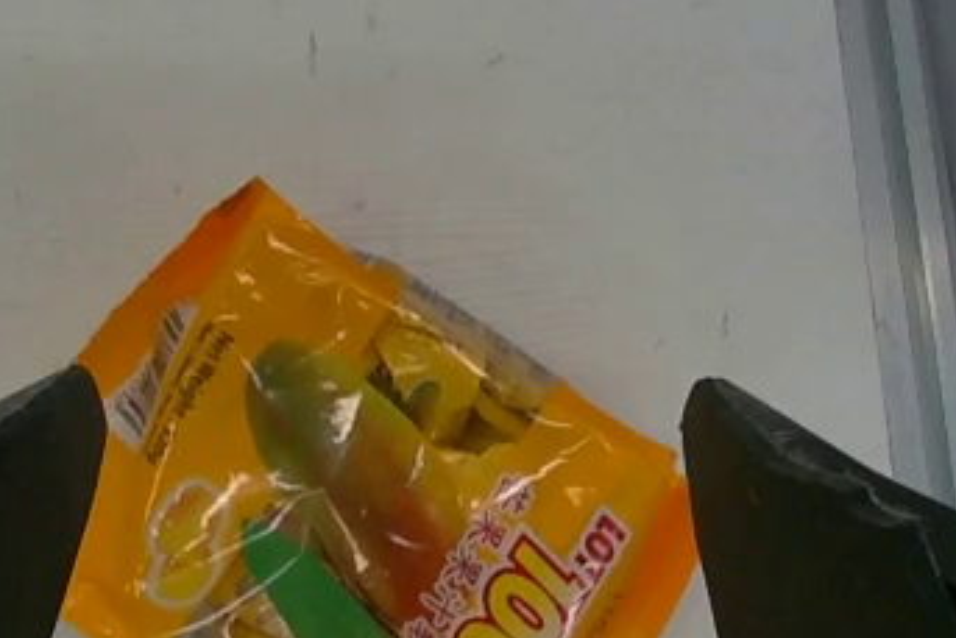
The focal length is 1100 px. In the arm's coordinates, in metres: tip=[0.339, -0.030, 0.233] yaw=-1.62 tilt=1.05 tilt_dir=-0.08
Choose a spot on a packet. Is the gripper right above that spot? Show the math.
Packet: at (369, 530)
Where the gripper would land: (387, 428)
Error right in the image ≈ -0.005 m
Error up in the image ≈ -0.028 m
Image right, in the arm's axes = (cos(yaw), sin(yaw)) = (cos(-1.62), sin(-1.62)) = (-0.049, -0.999)
Image up, in the arm's axes = (-sin(yaw), cos(yaw)) = (0.999, -0.049)
Move = error right × image right + error up × image up = -0.005 × (-0.049, -0.999) + (-0.028) × (0.999, -0.049) = (-0.028, 0.006) m
New position = tip + move = (0.339, -0.030) + (-0.028, 0.006) = (0.311, -0.024) m
Length of the move = √((-0.028)² + 0.006²) = 0.029 m
Lined up (within 0.02 m)? 0.029 ≥ 0.02, so no
